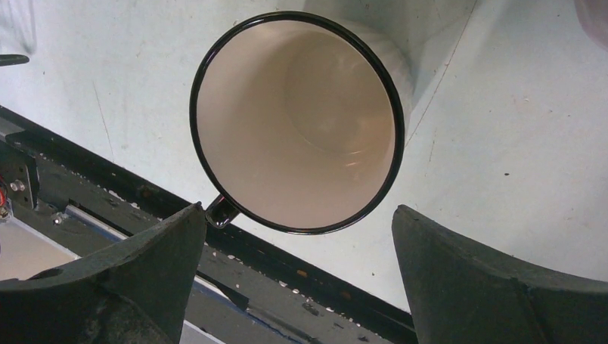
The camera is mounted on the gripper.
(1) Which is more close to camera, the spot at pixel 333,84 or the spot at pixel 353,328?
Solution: The spot at pixel 333,84.
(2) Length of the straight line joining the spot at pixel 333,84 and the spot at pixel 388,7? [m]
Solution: 0.052 meters.
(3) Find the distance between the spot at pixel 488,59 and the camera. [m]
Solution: 0.176 meters.
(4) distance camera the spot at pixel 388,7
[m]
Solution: 0.183 meters.
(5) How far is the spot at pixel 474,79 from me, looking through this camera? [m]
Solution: 0.182 meters.
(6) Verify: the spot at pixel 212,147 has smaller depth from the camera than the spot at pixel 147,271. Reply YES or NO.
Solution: NO.
